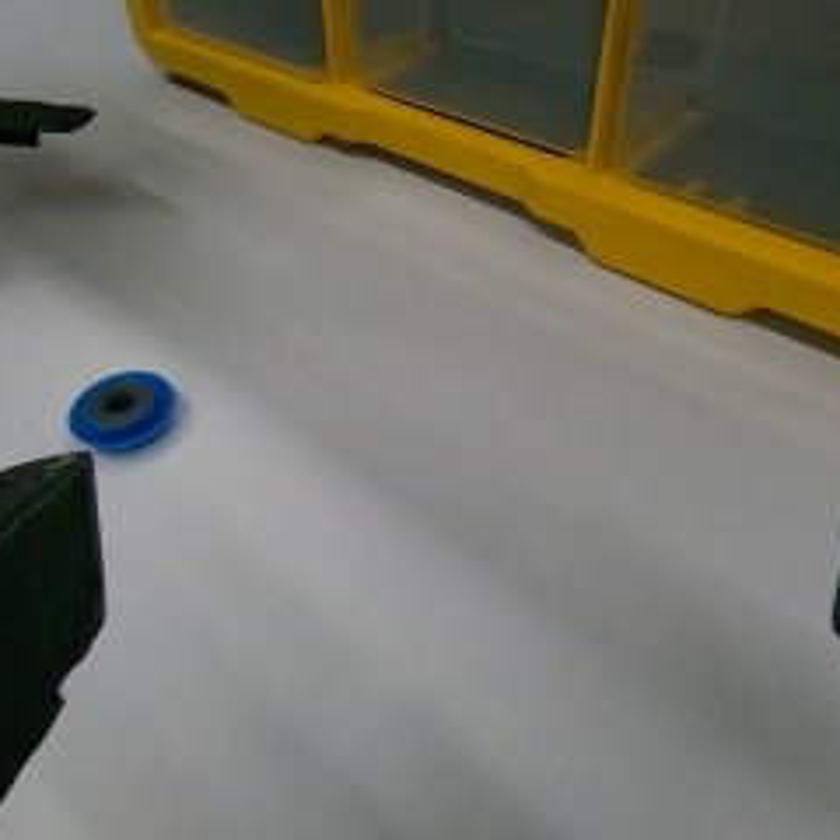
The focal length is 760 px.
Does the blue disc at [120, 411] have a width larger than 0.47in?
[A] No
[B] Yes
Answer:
[B]
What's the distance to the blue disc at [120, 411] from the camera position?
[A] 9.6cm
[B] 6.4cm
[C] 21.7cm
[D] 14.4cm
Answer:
[C]
